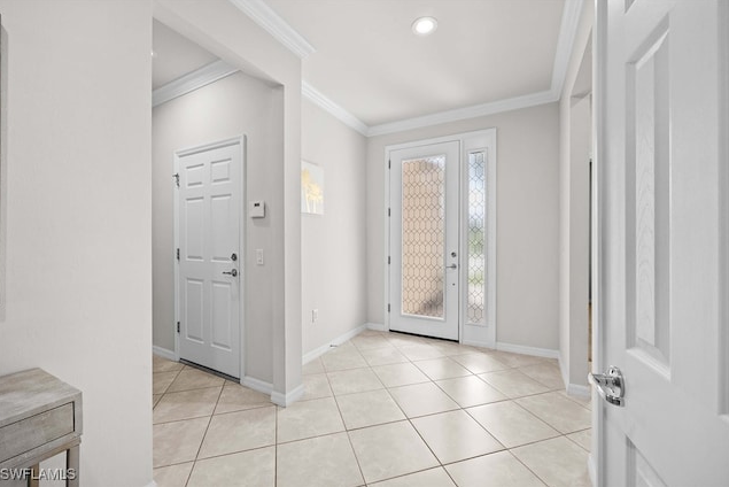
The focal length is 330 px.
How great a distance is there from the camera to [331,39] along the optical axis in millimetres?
2436

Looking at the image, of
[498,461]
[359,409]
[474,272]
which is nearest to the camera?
[498,461]

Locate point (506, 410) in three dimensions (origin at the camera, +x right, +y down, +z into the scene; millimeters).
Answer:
(1004, 1177, 2316)

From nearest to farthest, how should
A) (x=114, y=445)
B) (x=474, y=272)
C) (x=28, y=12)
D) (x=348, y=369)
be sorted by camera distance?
(x=28, y=12), (x=114, y=445), (x=348, y=369), (x=474, y=272)

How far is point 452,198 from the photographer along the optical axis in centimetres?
379

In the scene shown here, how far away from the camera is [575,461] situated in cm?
179

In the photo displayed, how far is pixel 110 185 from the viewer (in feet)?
4.59

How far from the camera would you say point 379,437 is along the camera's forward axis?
2010 millimetres

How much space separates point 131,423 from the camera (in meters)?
1.47

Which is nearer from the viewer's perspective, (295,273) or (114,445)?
(114,445)

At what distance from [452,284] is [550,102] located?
2135 mm

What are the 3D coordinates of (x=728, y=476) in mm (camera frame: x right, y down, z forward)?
(489, 312, 442)

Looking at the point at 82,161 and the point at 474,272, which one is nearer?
the point at 82,161

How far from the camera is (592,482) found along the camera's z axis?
158 cm

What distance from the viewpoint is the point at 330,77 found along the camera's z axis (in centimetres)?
302

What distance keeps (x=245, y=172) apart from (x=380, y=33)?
1479 millimetres

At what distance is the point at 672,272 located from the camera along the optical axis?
56 cm

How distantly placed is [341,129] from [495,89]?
66.5 inches

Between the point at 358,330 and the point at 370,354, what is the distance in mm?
790

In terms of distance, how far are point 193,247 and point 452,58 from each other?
2.84 m

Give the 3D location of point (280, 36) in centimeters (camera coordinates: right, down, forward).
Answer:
(-59, -147, 232)

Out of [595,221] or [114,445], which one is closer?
[595,221]

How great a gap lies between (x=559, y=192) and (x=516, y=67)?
4.09 feet
